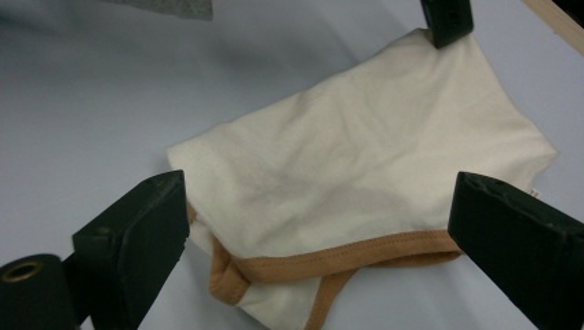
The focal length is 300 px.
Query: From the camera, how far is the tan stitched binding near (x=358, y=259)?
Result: Around 15.0cm
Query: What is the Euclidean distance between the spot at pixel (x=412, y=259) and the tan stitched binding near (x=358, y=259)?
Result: Around 4.5cm
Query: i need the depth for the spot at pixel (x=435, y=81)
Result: Around 20.3cm
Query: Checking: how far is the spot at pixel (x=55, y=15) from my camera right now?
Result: Around 20.8cm
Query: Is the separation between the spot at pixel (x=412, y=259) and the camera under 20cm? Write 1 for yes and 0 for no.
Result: 1
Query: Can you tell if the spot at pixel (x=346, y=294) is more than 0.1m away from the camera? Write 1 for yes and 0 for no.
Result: 1
